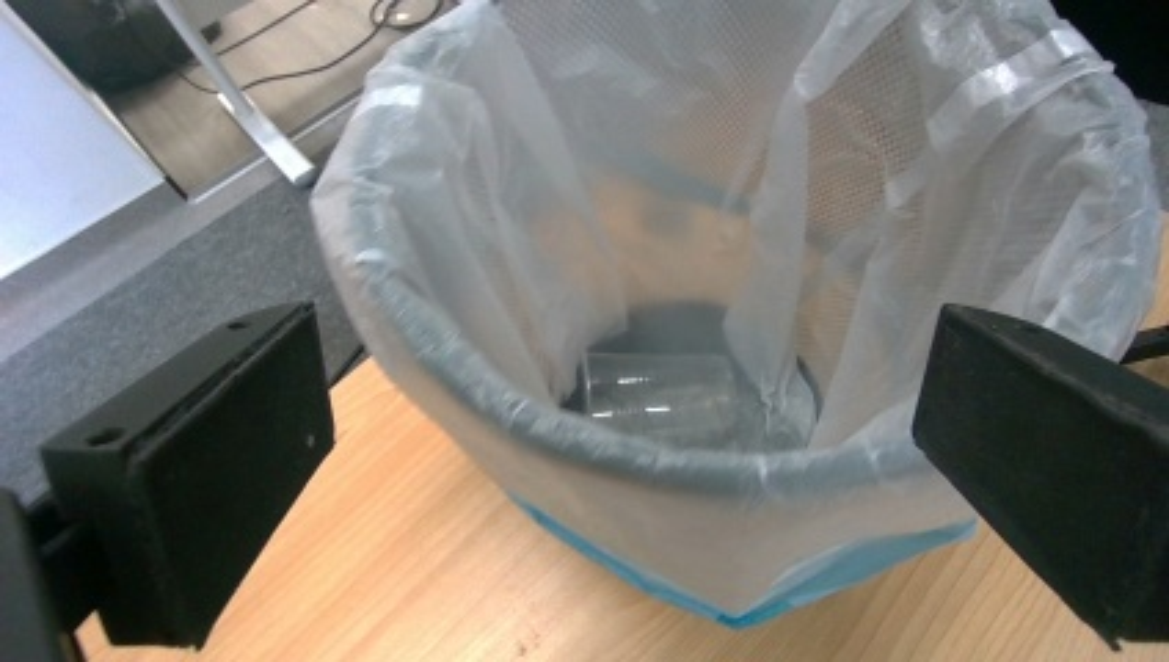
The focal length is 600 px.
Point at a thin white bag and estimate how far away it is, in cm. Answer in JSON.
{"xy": [552, 177], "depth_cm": 29.8}
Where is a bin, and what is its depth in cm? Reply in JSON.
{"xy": [718, 467], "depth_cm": 13.0}
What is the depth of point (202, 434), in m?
0.066
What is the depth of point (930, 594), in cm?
34.7
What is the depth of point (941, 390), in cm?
9.0
